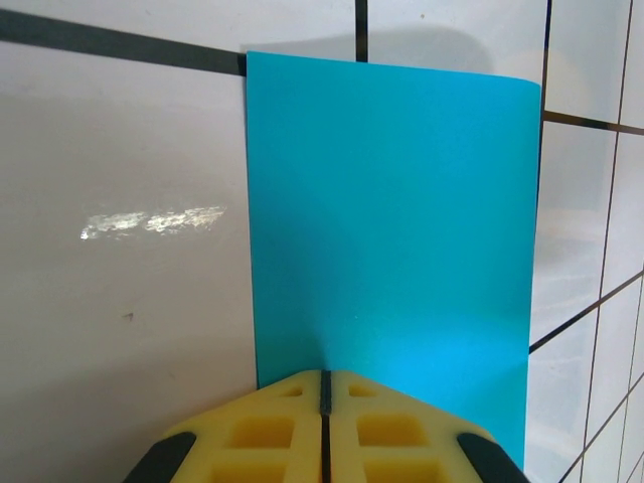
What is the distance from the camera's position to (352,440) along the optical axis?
0.062m

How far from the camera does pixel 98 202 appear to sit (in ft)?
0.200

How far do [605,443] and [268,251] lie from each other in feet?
1.088

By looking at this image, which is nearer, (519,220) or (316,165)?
(316,165)

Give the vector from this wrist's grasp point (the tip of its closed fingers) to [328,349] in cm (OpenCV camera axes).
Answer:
(0.1, -1.0, -0.2)

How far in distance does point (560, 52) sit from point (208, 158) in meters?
0.159

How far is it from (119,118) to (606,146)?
0.774 ft

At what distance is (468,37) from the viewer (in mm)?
117

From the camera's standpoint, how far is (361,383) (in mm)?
82

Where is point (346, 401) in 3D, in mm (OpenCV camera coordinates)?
(5, 30, 74)

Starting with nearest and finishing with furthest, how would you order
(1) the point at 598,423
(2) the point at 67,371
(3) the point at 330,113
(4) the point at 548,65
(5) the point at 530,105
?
(2) the point at 67,371 → (3) the point at 330,113 → (5) the point at 530,105 → (4) the point at 548,65 → (1) the point at 598,423

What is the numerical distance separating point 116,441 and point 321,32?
0.087 metres

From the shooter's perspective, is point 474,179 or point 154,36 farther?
point 474,179

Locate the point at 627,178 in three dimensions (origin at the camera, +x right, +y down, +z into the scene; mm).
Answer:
(188, -40, 241)

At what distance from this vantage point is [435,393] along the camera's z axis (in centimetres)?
10.9

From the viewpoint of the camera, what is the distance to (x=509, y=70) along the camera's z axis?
135 millimetres

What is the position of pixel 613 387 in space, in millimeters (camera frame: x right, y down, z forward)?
(209, 103, 281)

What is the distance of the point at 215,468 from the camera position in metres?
0.058

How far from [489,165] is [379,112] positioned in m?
0.036

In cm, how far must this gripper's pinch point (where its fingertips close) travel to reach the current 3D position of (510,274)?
6.2

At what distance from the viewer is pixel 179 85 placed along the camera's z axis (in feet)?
0.218

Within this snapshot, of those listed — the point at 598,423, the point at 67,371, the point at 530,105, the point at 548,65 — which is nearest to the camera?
the point at 67,371

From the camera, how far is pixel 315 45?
83 mm

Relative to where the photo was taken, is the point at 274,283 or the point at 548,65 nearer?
the point at 274,283

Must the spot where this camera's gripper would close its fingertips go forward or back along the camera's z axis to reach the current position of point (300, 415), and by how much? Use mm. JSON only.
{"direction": "back", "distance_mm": 24}

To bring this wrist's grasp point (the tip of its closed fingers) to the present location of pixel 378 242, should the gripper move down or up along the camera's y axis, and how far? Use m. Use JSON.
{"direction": "up", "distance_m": 0.035}

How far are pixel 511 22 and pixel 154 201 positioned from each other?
0.131 meters
